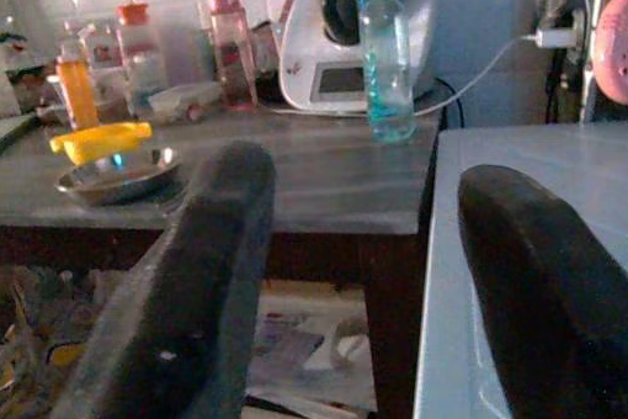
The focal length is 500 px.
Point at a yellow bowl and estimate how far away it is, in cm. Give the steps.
Pixel: (85, 146)
Edges: (61, 152), (150, 129)
Size in pixels = √((150 - 61)² + (152 - 129)²) = 92 px
Actual size ≈ 12.6 cm
Distance from the camera = focal length × actual size / size in pixels = 500 × 12.6 / 92 = 68.5 cm
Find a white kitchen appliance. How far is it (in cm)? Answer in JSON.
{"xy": [320, 70], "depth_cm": 89.0}
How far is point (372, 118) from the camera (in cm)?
70.2
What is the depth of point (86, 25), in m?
1.26
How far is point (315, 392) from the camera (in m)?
0.86
